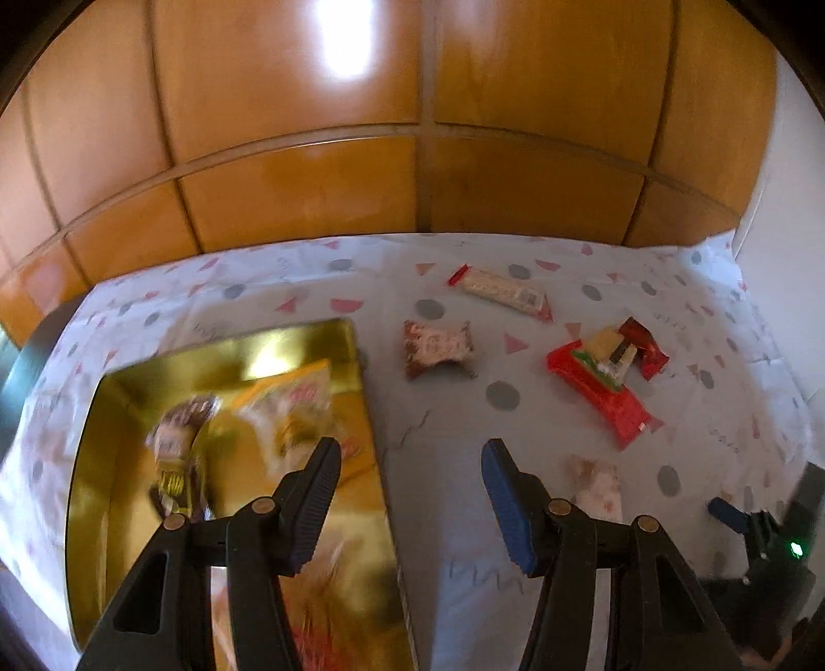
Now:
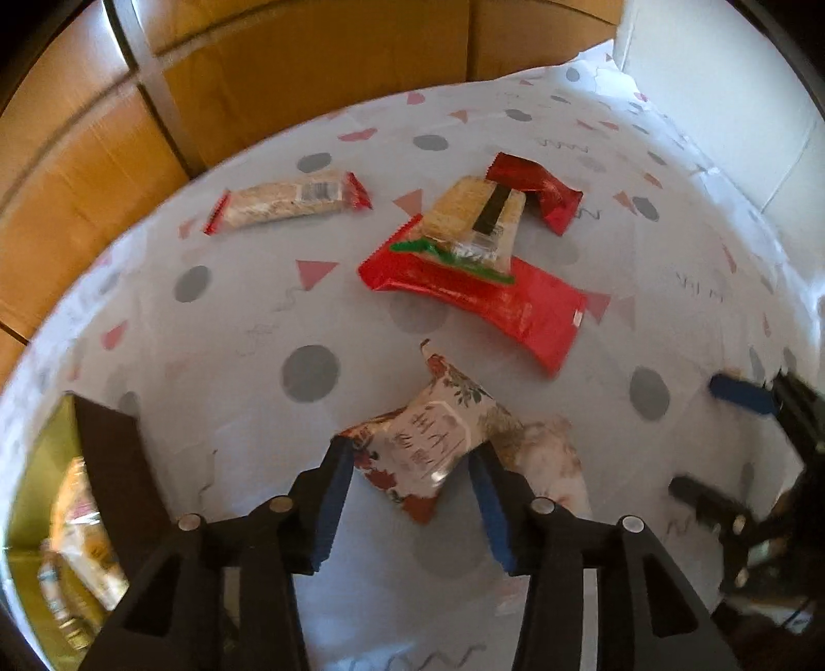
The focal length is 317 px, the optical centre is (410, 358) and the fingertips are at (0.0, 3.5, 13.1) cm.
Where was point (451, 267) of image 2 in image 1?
[592, 373]
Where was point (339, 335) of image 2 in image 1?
[522, 384]
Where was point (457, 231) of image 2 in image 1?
[602, 357]
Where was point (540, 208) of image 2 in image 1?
[641, 361]
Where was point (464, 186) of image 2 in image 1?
[609, 332]
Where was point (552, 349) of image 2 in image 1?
[626, 435]
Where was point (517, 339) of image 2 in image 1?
[611, 422]
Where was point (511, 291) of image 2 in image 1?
[615, 398]
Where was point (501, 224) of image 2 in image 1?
[622, 361]
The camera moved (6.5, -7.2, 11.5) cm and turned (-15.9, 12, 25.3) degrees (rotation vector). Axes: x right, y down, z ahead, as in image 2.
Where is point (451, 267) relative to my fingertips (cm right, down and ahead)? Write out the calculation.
Same point in image 1: (592, 373)
Lens distortion: too large to triangulate
Depth ≈ 14.3 cm
Right of the camera ≈ 1.9 cm
Down from the camera ≈ -4.3 cm
From the fingertips = (right, down, depth) - fingertips = (1.9, -4.3, 14.3) - (0.0, 3.5, 13.1) = (1.9, -7.8, 1.2) cm
Between the fingers? no
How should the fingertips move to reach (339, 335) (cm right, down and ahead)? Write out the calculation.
Same point in image 1: (522, 384)
Lens distortion: too large to triangulate
Depth ≈ 16.0 cm
Right of the camera = (x - centre x) * depth / focal length = (339 - 410) * 16.0 / 317 = -3.6 cm
Down from the camera = (y - centre y) * depth / focal length = (335 - 358) * 16.0 / 317 = -1.2 cm
From the fingertips = (right, down, depth) - fingertips = (-3.6, -1.2, 16.0) - (0.0, 3.5, 13.1) = (-3.6, -4.7, 2.9) cm
Between the fingers? no
